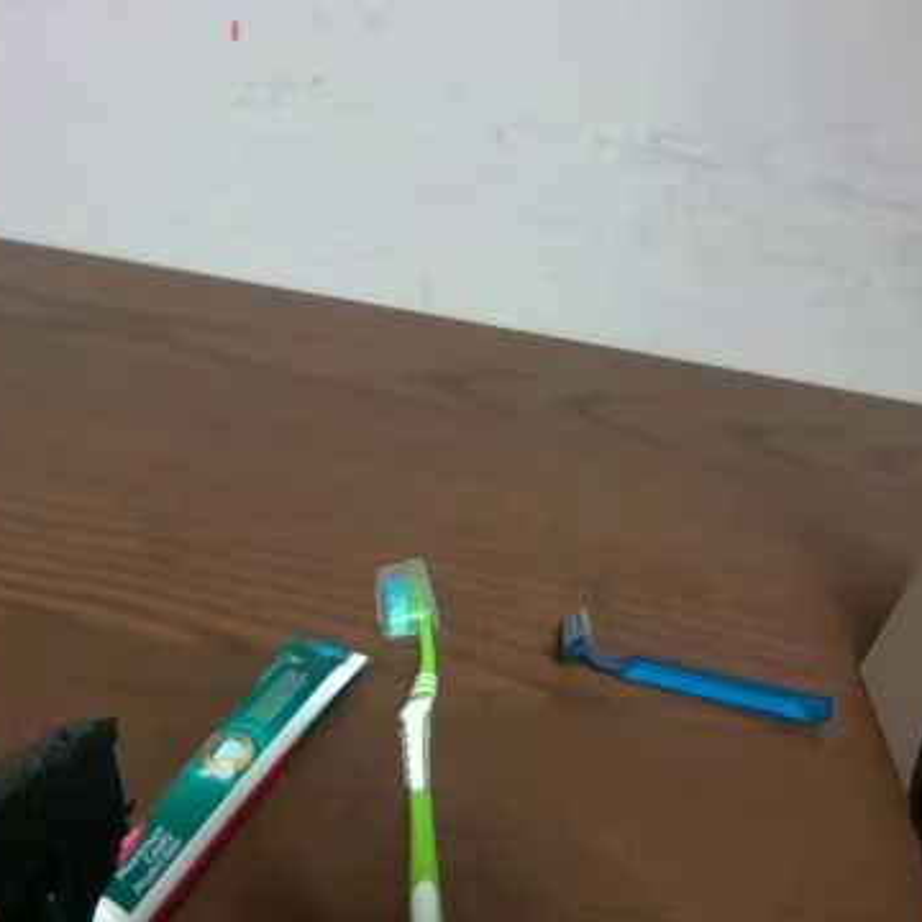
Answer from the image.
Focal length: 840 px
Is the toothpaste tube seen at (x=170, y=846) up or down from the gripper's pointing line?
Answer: down
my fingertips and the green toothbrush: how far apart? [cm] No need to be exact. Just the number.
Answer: 24
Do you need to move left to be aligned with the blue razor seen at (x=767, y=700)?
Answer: no
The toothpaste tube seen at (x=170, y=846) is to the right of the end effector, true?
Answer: no
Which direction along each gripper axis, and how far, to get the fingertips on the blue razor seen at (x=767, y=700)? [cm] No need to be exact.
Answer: right 11, down 16 and forward 19
